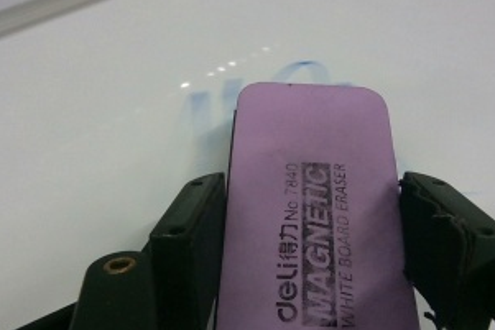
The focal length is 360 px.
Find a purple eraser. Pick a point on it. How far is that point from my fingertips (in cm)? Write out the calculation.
Where the fingertips would meet: at (310, 212), depth: about 11.4 cm
Purple eraser: at (316, 314), depth: about 7.8 cm
Forward = object depth - fingertip depth = 7.8 - 11.4 = -3.6 cm
Right of the fingertips: about -0.2 cm
Down from the fingertips: about 2.0 cm
Distance = sqrt(forward^2 + right^2 + down^2) = sqrt((-3.6)^2 + (-0.2)^2 + 2.0^2) = 4.1 cm
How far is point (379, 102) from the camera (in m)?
0.106
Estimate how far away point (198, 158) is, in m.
0.140
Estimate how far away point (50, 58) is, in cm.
15.9
